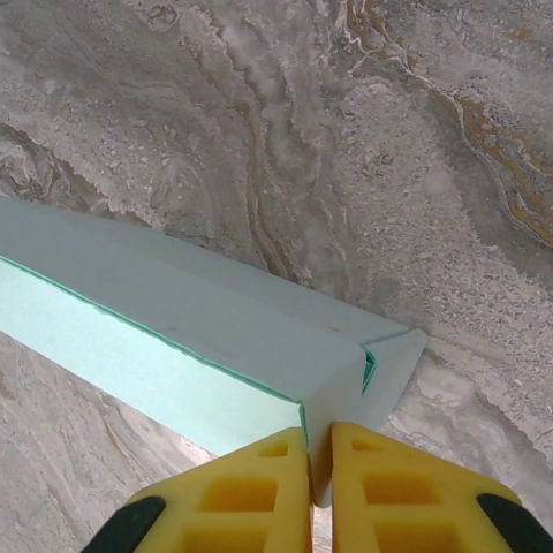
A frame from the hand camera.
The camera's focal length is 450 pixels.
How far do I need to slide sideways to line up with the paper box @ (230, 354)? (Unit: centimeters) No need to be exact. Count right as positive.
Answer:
-2
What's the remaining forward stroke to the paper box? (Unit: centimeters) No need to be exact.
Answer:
1
